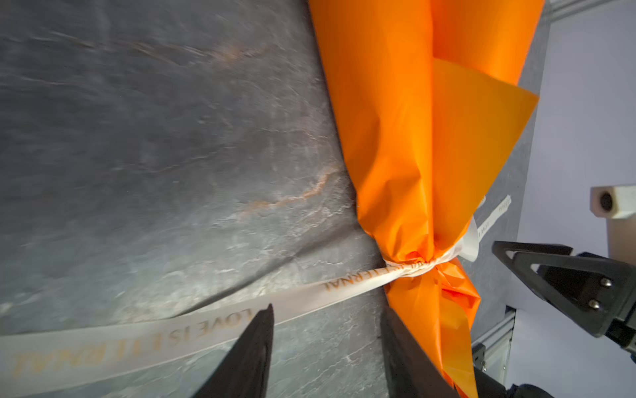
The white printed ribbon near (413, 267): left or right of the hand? Right.
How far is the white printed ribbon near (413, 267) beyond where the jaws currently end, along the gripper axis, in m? Around 0.093 m.
